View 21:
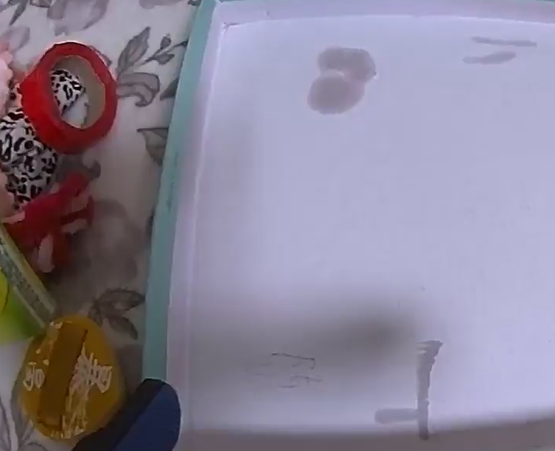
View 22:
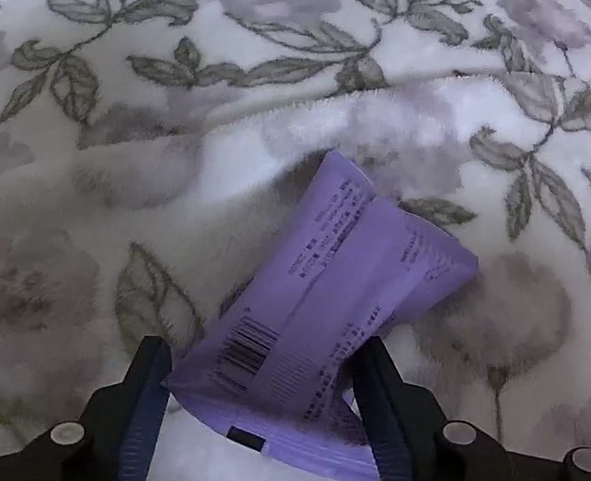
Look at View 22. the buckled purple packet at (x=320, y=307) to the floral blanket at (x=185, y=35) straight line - 5.2 in.
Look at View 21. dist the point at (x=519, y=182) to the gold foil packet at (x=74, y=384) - 8.0 in.
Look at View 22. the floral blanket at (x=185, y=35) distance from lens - 6.9 in.
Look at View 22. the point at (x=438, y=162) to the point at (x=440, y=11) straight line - 3.6 in.
